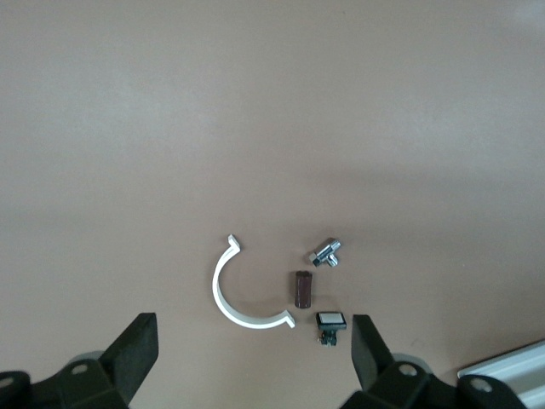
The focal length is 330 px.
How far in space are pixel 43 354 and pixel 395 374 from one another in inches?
28.11

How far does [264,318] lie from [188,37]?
493mm

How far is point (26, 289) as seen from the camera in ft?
1.89

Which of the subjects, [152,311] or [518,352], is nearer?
[152,311]

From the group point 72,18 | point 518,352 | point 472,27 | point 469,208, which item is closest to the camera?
point 72,18

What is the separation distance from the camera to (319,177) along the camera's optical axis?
564 millimetres

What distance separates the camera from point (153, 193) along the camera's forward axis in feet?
1.82

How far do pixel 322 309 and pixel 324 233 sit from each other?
0.480 feet

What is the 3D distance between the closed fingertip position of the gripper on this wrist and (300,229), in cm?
42.1

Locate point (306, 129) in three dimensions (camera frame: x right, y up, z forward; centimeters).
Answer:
(5.3, 13.0, 54.8)

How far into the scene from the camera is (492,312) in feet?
2.08

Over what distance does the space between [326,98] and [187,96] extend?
0.23 metres

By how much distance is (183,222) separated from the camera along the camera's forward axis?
0.57m

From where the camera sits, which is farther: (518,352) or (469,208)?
(518,352)

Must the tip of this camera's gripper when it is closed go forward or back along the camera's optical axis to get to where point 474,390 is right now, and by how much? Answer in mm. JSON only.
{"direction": "back", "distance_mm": 70}

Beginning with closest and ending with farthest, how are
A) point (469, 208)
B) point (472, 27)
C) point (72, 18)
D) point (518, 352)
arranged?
point (72, 18), point (472, 27), point (469, 208), point (518, 352)

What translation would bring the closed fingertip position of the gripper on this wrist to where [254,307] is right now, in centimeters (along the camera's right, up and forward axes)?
(-2.8, -11.9, 44.1)

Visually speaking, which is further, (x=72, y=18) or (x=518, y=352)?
(x=518, y=352)

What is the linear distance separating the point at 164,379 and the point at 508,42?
848 millimetres

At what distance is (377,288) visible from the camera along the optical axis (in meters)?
0.61

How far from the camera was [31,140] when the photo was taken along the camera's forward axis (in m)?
0.53

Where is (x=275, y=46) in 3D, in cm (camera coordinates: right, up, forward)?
(0.0, 25.6, 52.0)

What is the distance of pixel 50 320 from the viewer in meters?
0.59

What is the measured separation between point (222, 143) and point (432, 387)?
0.49 meters

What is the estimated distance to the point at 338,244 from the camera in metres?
0.57

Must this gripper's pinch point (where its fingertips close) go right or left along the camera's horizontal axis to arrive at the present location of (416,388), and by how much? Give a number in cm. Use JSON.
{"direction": "right", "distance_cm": 5.2}

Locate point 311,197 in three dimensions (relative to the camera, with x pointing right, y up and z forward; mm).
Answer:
(62, 19, 570)
